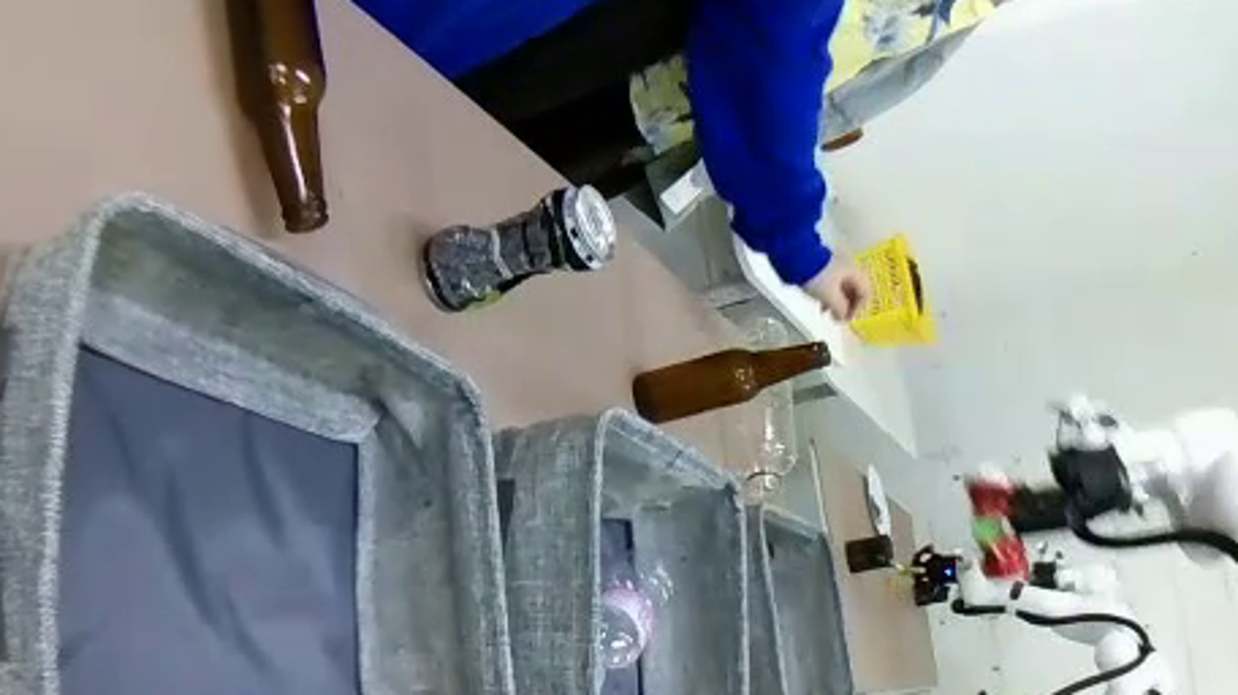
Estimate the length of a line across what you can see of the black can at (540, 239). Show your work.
Real span: about 13.6 cm
Edge pixels: (423, 276), (612, 218)
Span in pixels = sqrt((612 - 423)^2 + (276 - 218)^2) = 198 px
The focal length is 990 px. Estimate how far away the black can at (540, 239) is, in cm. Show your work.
Depth = focal length * real span / span in pixels = 990 * 13.6 / 198 = 68.0 cm
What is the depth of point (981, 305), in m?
3.366
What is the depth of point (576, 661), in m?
0.570
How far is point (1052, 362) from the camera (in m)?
3.309
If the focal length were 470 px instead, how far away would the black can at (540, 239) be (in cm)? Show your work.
Depth = focal length * real span / span in pixels = 470 * 13.6 / 198 = 32.3 cm
